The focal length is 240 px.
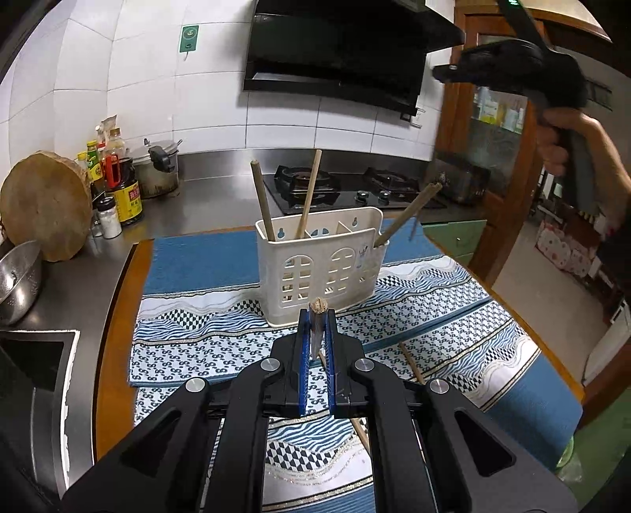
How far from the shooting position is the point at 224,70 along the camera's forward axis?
73.3cm

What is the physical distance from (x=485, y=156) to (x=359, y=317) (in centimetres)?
136.0

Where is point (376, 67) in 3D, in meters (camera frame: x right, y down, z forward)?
(0.271, -0.883, 0.871)

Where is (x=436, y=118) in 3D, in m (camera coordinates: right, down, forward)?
(0.750, -0.866, 1.232)

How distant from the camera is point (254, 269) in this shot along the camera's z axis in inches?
17.25

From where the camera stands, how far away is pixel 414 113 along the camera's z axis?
108.8 centimetres

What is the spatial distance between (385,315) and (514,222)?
1.20 m

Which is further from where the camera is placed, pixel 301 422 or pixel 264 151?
pixel 264 151

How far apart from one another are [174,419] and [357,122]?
4.246ft

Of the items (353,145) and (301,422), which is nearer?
(301,422)

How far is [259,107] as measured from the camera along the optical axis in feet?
2.92

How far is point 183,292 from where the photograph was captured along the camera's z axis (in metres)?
0.36

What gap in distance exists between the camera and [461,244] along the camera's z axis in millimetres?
1089

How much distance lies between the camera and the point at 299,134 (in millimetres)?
1032

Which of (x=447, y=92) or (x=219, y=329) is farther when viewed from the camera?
(x=447, y=92)

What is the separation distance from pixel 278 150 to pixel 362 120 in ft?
1.53

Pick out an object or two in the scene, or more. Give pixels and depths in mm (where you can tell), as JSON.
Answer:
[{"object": "chopstick", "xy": [318, 328]}, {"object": "caddy", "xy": [316, 284], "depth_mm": 323}, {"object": "wood-edged tabletop", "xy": [114, 328], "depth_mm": 281}]

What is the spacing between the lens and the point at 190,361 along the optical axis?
26.5 cm
